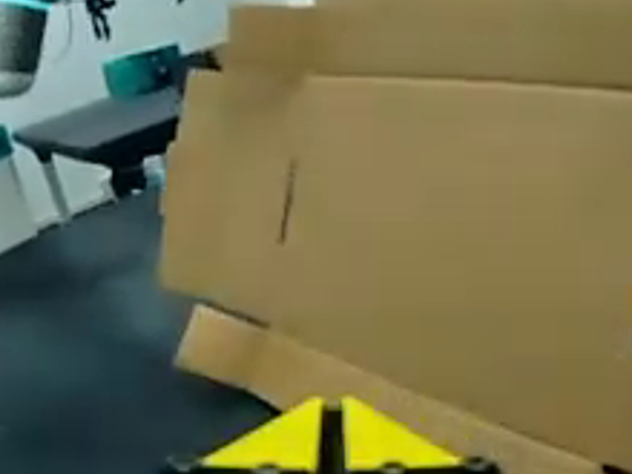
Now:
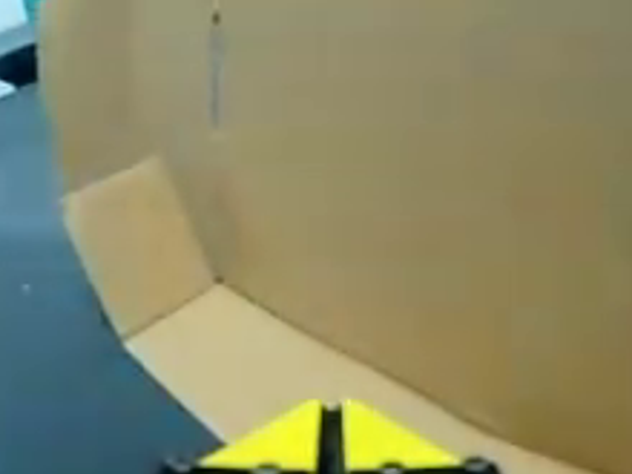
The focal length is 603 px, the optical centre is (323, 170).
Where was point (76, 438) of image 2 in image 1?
[240, 428]
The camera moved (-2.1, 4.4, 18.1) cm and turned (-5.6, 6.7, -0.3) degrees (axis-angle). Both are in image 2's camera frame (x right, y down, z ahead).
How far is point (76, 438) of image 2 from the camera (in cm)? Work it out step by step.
Same point in image 1: (240, 428)
Lens distortion: too large to triangulate
Estimated depth ≈ 13.2 cm
